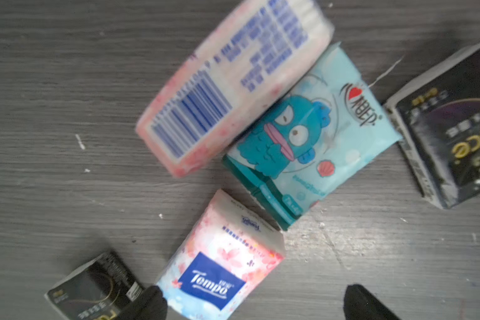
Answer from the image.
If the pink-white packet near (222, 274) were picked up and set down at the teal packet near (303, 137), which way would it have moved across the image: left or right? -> Right
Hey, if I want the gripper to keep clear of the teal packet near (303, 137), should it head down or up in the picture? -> Down
